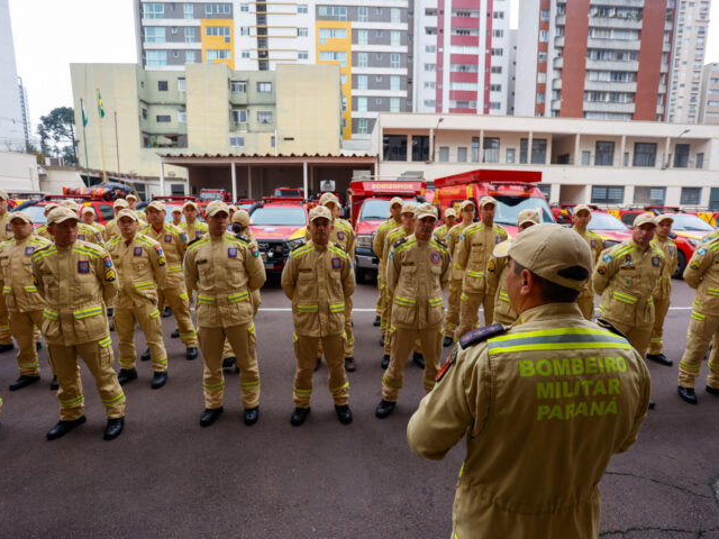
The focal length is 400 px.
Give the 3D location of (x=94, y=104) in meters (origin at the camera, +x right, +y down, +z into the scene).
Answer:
(-28.68, -17.83, 44.00)

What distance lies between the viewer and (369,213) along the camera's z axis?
1097cm

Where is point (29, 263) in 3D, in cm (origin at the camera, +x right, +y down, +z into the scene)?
(-389, -7, 480)

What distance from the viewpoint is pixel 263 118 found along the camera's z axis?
149 feet

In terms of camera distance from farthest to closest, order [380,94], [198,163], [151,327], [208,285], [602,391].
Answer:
[380,94], [198,163], [151,327], [208,285], [602,391]

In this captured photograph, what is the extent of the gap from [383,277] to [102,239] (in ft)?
16.2

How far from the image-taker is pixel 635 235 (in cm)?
446

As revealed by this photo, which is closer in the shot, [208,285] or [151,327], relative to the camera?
[208,285]

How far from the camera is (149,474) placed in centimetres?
327

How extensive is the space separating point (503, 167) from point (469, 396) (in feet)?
122

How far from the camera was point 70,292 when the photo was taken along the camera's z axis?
12.1 ft

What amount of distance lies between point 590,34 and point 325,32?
33612mm

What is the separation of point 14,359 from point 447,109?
62.4 m

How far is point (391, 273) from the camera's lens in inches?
176

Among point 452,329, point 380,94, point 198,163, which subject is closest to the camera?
point 452,329

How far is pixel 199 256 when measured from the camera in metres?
4.08

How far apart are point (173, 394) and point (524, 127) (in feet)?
124

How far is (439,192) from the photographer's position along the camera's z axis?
558 inches

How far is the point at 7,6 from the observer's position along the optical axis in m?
59.1

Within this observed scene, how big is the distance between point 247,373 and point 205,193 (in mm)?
18904

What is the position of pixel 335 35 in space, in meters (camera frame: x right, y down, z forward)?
(-3.16, -30.71, 52.98)

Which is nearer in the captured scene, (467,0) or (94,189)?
(94,189)

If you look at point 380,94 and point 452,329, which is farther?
point 380,94
